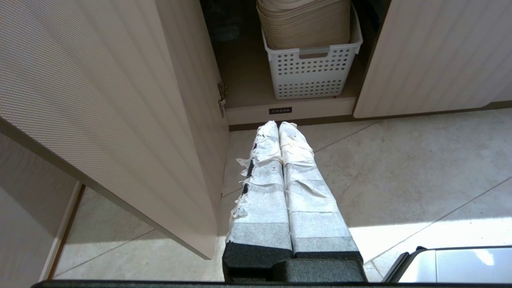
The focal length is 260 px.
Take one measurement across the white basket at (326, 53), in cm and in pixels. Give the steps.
True span ≈ 24.6 cm
Edges: (270, 66), (359, 47)
Span in the image = sqrt((359 - 270)^2 + (66 - 47)^2) = 91 px
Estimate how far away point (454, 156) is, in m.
0.783
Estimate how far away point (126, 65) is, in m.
0.292
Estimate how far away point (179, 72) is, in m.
0.451
